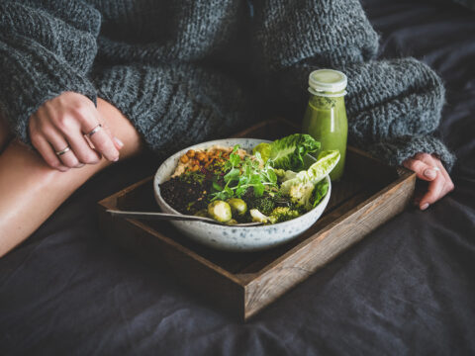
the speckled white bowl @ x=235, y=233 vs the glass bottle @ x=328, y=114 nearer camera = The speckled white bowl.
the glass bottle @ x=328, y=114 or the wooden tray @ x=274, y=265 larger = The wooden tray.
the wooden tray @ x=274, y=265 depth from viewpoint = 78.1 cm.
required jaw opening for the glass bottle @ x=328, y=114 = 5.4 cm.
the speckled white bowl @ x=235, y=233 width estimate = 17.2 cm.
